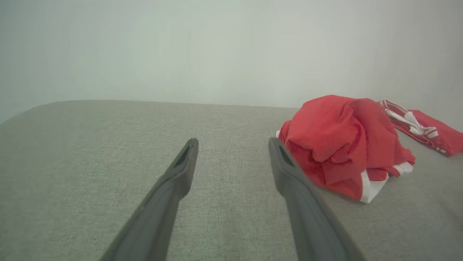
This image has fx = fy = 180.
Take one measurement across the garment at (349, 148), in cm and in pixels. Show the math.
Real span ≈ 14.0 cm
Opposite edges: (312, 99), (380, 189)
Span in pixels = sqrt((380 - 312)^2 + (189 - 99)^2) = 113 px
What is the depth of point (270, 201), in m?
0.196
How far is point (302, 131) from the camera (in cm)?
19.7
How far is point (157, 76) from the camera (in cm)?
51.5
